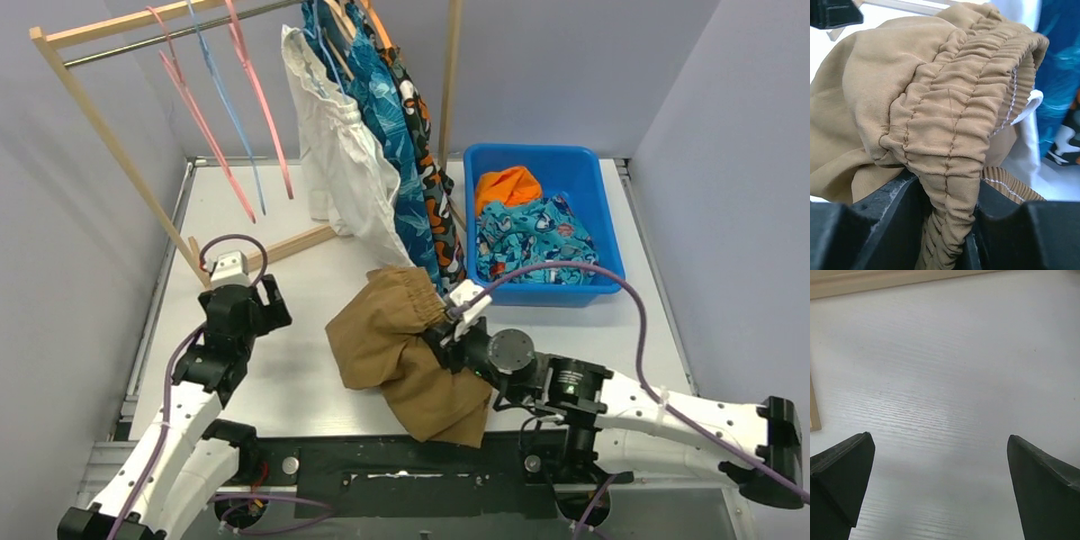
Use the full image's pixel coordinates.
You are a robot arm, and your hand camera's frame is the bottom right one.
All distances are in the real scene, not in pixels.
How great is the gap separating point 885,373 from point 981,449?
0.403 feet

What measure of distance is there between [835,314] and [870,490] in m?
0.176

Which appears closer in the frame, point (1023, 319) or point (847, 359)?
point (847, 359)

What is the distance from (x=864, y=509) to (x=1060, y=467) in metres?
0.200

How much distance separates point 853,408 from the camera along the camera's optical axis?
25.4 cm

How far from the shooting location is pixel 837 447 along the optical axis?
0.118 m

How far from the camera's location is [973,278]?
0.297 meters

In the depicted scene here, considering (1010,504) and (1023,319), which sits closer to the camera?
(1010,504)

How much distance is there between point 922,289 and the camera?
286 mm

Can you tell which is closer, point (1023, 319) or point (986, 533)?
point (986, 533)

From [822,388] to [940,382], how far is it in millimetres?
114

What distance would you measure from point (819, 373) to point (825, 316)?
58 mm

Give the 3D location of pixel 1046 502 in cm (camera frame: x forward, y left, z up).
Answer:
(8.8, -3.4, -3.3)

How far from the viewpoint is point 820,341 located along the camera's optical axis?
26.0 cm

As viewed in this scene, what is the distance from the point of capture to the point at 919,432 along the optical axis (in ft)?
0.851

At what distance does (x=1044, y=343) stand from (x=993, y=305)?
70mm

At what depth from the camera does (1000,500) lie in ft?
0.851

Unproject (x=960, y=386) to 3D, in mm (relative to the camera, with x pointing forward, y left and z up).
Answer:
(273, -16, 19)

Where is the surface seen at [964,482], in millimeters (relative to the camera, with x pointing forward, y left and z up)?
(257, -19, -75)

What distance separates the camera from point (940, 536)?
0.805ft

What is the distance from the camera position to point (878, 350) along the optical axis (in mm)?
267
